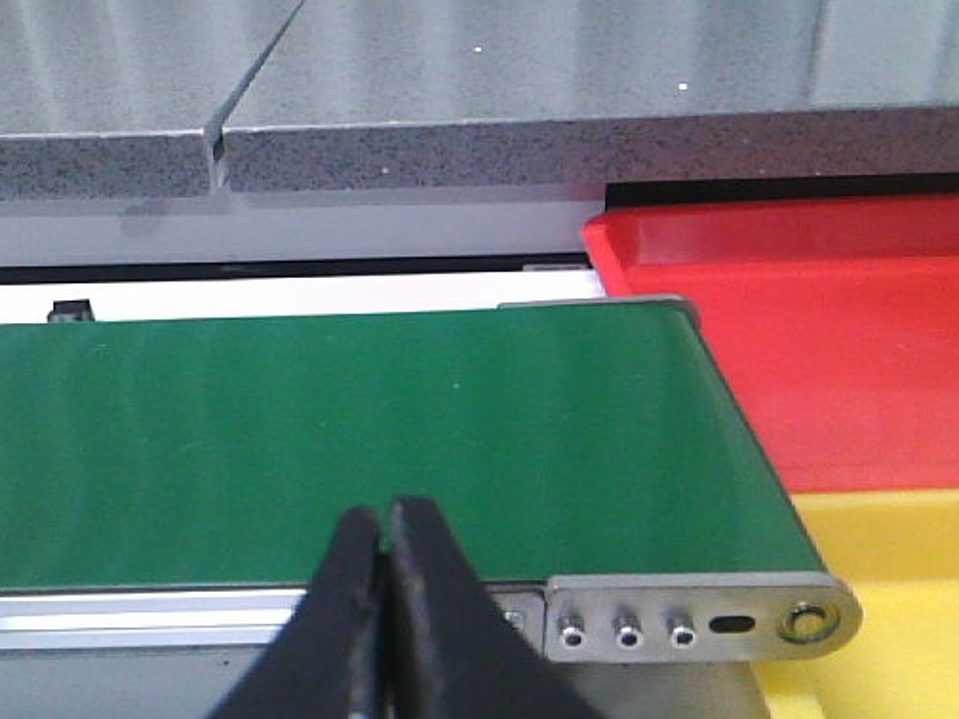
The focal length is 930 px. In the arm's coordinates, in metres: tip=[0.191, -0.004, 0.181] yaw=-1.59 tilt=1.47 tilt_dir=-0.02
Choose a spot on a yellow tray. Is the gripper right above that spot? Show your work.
Yellow tray: pixel (885, 718)
Going straight down, the gripper lands: below the picture
Gap right in the picture: about 0.144 m
Gap up in the picture: about 0.114 m
Picture right, in the arm's axes = (cos(yaw), sin(yaw)) = (cos(-1.59), sin(-1.59)) = (-0.019, -1.000)
Picture up, in the arm's axes = (-sin(yaw), cos(yaw)) = (1.000, -0.019)
Move = gap right * picture right + gap up * picture up = 0.144 * (-0.019, -1.000) + 0.114 * (1.000, -0.019) = (0.111, -0.146) m
Target = tip + move = (0.191, -0.004) + (0.111, -0.146) = (0.302, -0.150) m
Length of the move = sqrt(0.111^2 + (-0.146)^2) = 0.183 m
Lined up (within 0.02 m)? 0.183 >= 0.02, so no
